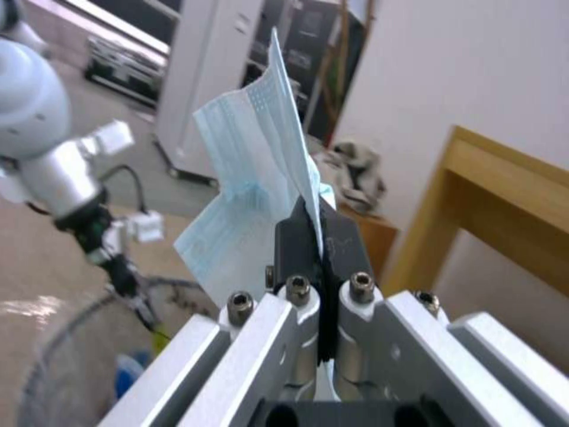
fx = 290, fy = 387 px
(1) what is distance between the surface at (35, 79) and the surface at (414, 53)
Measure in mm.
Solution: 1661 millimeters
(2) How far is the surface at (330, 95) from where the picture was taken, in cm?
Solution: 229.6 centimeters
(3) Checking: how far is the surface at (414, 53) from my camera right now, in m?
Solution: 1.548 meters
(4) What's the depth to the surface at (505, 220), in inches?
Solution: 39.8 inches
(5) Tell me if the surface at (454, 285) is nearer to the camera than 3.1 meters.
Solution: yes
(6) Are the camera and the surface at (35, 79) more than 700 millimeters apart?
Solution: no
